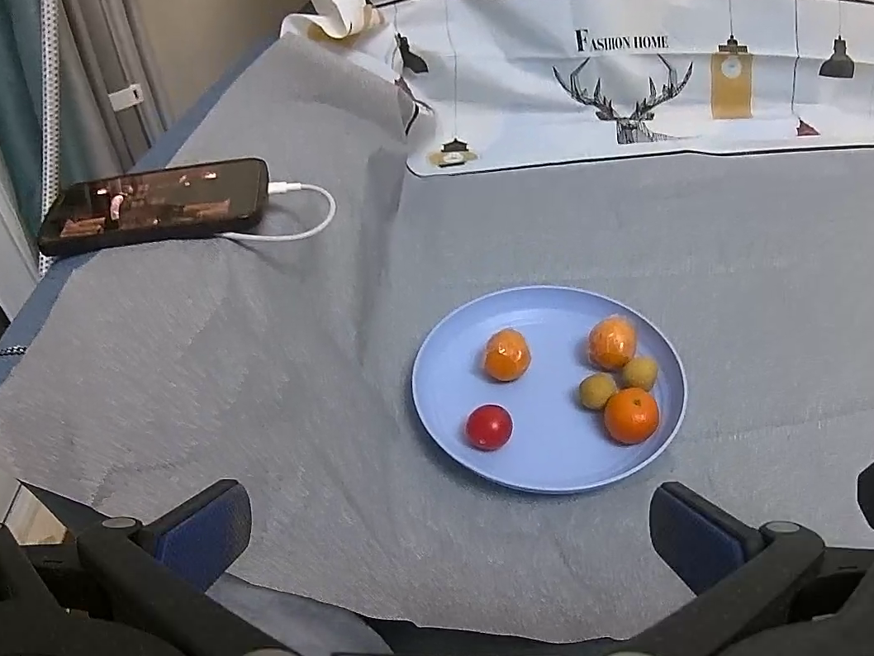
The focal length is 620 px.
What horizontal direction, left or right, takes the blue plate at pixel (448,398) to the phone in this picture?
left
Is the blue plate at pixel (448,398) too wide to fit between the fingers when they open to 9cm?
yes
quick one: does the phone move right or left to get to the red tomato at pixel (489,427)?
right
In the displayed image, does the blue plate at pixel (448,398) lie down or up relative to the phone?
down
